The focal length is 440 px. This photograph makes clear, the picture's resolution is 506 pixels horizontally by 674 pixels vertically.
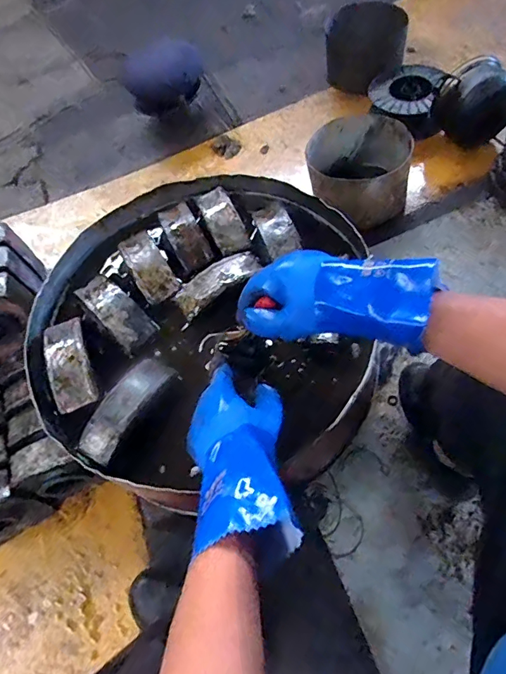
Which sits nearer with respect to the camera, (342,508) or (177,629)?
(177,629)

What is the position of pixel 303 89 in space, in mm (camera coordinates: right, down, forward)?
(206, -1025, 1727)

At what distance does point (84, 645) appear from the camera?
924 mm

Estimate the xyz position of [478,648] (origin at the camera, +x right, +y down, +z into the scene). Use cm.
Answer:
(23.5, 32.1, 47.7)

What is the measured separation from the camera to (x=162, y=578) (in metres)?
0.860

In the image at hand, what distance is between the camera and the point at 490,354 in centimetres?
40.6

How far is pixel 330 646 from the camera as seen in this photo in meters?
0.803

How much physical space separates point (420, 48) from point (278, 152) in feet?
3.558

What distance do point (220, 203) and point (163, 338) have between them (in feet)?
0.885

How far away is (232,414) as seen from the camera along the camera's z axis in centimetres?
49.5

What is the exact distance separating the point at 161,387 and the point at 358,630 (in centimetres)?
56.1

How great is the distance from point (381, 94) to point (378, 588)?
1448mm

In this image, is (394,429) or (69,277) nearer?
(69,277)

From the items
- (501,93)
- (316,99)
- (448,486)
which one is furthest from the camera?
(316,99)

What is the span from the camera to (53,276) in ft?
2.660

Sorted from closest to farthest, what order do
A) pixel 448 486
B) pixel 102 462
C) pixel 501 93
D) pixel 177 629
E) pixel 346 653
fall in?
pixel 177 629, pixel 102 462, pixel 346 653, pixel 448 486, pixel 501 93

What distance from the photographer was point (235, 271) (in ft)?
2.466

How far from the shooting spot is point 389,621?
0.817 metres

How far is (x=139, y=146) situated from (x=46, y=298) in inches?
43.56

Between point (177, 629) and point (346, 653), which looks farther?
point (346, 653)

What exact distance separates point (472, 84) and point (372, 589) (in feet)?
4.674

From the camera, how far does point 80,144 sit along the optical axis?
1.721 m

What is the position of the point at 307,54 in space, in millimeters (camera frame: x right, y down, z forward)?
(217, -1133, 1661)
